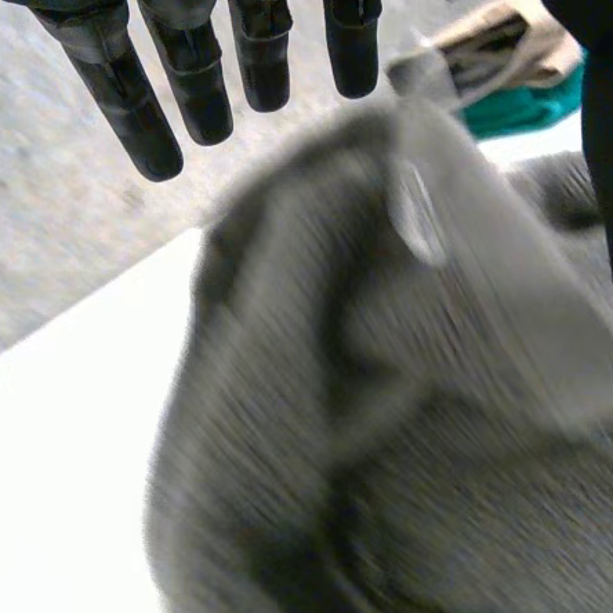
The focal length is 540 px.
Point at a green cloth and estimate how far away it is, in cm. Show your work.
Location: (518, 111)
Opposite edges: (522, 87), (535, 130)
Size in the image = √((535 − 522)² + (130 − 87)²) = 45 px
True size ≈ 4.1 cm
Distance = focal length × true size ÷ size in the image = 540 × 4.1 ÷ 45 = 49.2 cm
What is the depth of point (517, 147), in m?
0.48
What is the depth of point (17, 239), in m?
0.58
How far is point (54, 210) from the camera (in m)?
0.60
